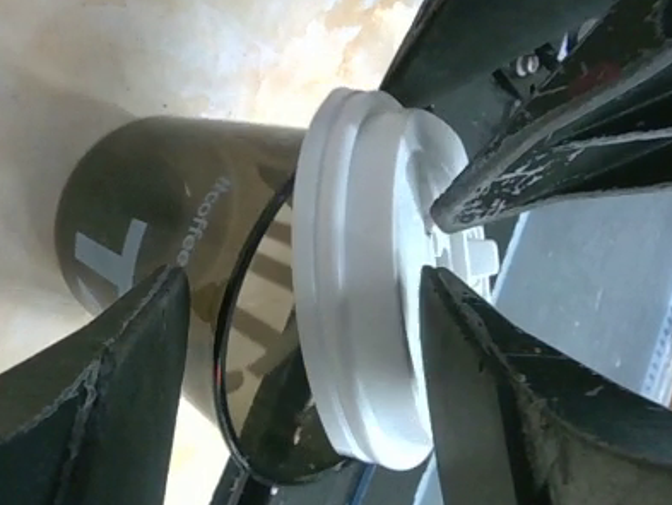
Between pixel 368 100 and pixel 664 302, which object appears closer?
pixel 368 100

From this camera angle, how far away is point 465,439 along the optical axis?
0.374ft

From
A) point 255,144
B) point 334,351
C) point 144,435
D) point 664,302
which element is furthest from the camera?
point 664,302

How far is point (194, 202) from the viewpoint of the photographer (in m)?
0.165

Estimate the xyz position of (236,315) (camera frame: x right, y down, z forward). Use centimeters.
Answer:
(-2.0, 1.2, 14.8)

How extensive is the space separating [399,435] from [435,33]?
0.304 feet

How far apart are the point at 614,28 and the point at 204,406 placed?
0.355 feet

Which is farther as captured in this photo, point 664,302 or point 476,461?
point 664,302

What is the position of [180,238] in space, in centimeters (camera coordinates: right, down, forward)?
(-3.5, -0.3, 16.3)

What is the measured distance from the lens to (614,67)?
0.128 m

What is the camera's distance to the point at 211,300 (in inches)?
5.87

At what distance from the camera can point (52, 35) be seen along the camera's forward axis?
0.658 ft

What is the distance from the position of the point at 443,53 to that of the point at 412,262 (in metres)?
0.059

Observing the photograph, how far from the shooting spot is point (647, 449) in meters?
0.065

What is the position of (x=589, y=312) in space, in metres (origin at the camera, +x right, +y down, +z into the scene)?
(0.184, 0.043, 0.553)

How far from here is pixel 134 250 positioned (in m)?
0.177

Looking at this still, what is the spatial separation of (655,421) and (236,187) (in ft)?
0.334

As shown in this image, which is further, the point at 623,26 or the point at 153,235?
the point at 153,235

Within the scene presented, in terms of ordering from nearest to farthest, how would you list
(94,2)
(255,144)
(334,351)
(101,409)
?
(101,409), (334,351), (255,144), (94,2)

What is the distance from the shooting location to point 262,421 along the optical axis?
0.158 m

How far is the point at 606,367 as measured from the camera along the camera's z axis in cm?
60.8

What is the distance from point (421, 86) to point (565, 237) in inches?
12.99

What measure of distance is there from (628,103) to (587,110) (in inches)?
0.57
